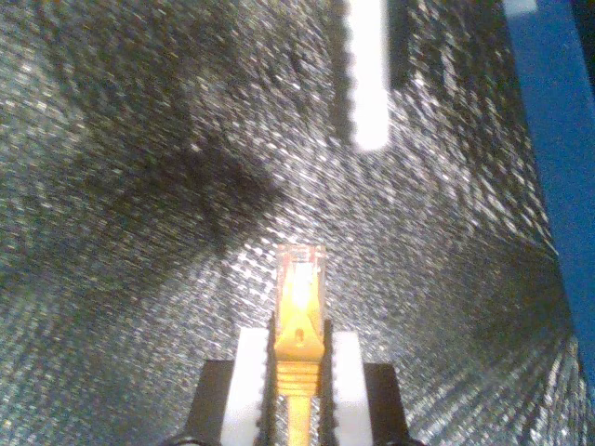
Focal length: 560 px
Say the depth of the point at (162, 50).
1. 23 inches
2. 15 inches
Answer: 2
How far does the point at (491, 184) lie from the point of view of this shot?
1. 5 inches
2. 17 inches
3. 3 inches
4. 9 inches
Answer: 2
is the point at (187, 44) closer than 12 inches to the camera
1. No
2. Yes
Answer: 1
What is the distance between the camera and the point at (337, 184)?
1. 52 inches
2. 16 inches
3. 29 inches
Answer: 2
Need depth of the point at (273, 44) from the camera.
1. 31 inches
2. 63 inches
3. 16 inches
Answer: 3
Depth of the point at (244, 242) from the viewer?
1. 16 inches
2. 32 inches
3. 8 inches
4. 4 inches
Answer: 1
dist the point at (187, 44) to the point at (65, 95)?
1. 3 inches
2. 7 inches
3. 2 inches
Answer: 1
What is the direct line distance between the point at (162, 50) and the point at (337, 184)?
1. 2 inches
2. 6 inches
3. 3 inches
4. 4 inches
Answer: 2
